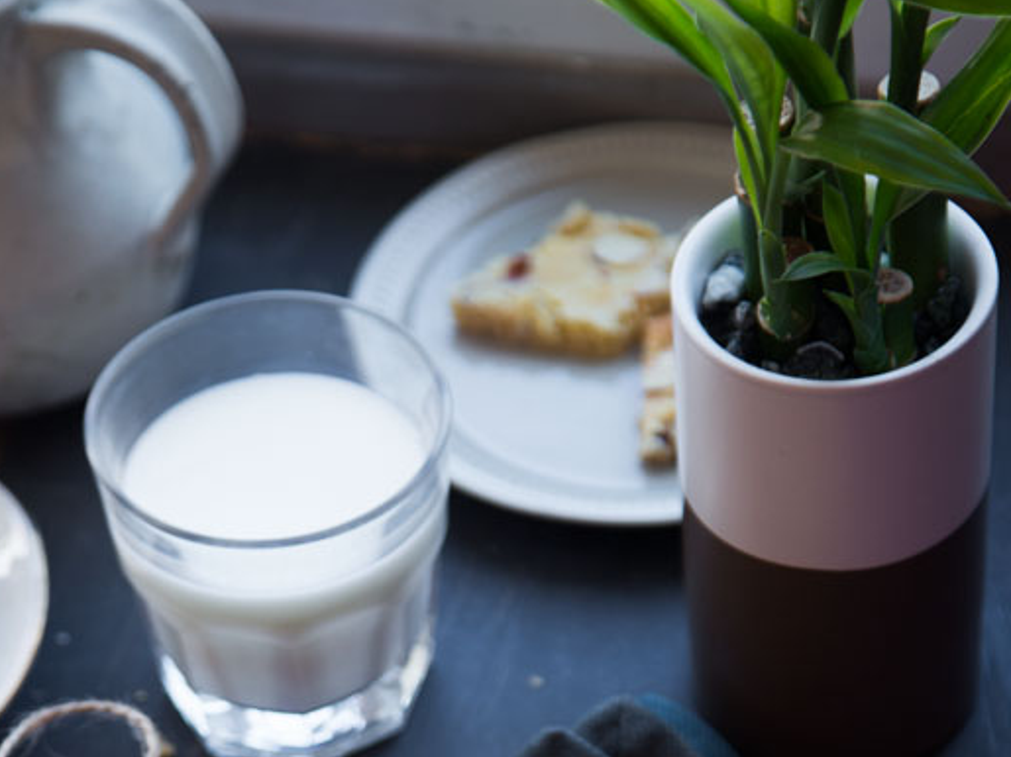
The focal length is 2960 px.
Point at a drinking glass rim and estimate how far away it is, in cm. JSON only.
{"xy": [240, 302], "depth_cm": 71.0}
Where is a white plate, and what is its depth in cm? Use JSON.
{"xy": [523, 391], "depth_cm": 75.9}
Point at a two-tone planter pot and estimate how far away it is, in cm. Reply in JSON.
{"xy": [837, 532], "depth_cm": 63.0}
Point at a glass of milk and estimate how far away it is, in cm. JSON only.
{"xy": [277, 518], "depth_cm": 67.6}
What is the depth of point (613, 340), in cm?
75.9
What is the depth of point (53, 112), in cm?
72.8
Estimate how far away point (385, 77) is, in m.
0.833
